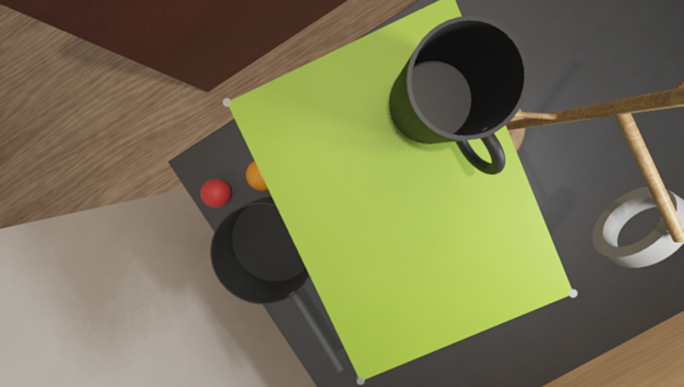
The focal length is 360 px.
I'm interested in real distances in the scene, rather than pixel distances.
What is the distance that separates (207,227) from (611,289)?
1192 millimetres

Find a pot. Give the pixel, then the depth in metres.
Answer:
(264,264), 0.799 metres

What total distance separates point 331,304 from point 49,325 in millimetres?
537

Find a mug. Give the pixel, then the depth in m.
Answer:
(462, 88), 0.339 m

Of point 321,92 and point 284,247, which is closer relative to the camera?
point 321,92

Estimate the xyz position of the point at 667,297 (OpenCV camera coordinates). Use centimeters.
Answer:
(72.1, 23.1, 79.3)

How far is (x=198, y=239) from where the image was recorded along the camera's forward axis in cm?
118.0

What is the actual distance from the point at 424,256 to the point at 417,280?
26 mm

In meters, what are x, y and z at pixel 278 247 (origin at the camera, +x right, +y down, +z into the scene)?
(-0.140, 0.121, 0.794)

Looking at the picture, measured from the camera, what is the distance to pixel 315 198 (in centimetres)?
35.7

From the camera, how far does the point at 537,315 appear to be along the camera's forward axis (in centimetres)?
80.4

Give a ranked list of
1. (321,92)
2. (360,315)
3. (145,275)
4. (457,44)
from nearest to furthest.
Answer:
(457,44) → (321,92) → (360,315) → (145,275)

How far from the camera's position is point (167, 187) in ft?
4.879

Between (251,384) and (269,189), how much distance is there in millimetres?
867

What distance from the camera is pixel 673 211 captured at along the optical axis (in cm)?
38.7

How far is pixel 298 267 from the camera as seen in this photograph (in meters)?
0.798

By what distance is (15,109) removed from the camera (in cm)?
146.3

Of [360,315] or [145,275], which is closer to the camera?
[360,315]

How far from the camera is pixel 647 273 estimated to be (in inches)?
31.03
